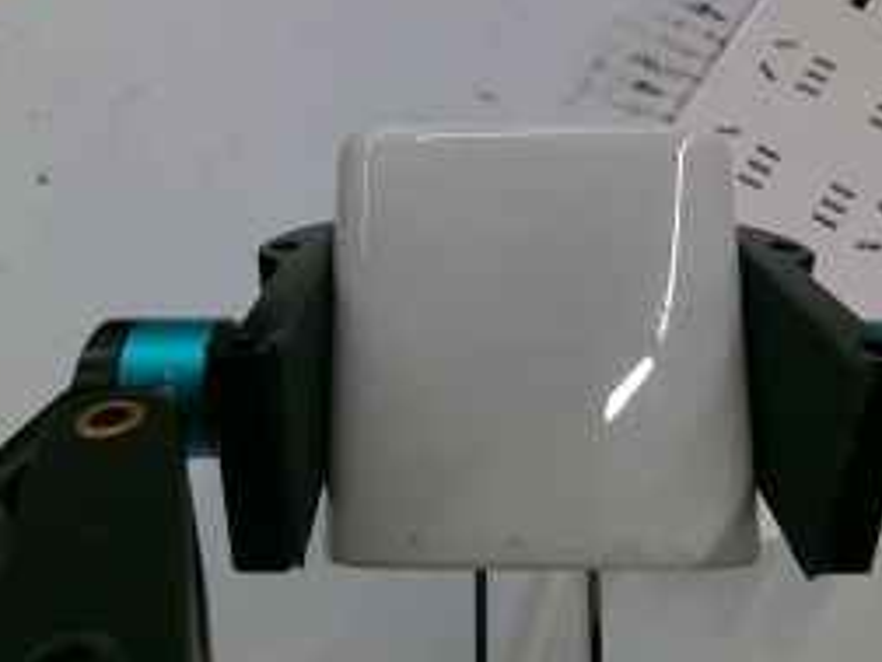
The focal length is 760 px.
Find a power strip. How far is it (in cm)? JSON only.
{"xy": [852, 96], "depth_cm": 24.8}
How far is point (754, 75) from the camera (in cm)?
25.4
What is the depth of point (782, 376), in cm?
8.5
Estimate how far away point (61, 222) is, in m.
0.285
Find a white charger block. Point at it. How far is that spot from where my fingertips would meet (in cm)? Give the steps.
Where the fingertips would meet: at (526, 286), depth ≈ 11.2 cm
White charger block: at (544, 436), depth ≈ 8.9 cm
Forward = object depth - fingertip depth = 8.9 - 11.2 = -2.3 cm
Right of the fingertips ≈ 0.0 cm
Down from the fingertips ≈ 1.7 cm
Total distance = √(forward² + right² + down²) = √((-2.3)² + 0.0² + 1.7²) = 2.9 cm
